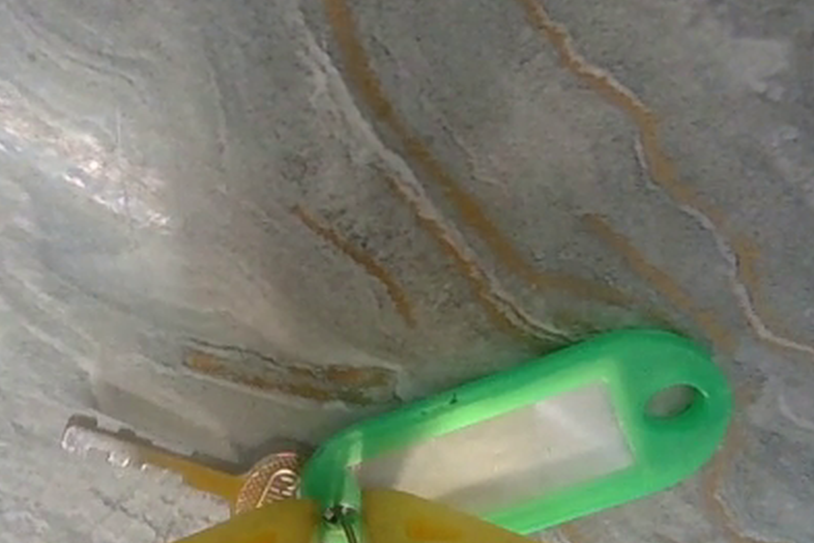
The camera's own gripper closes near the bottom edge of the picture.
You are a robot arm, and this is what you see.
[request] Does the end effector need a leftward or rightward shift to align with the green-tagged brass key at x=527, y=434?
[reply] Right!
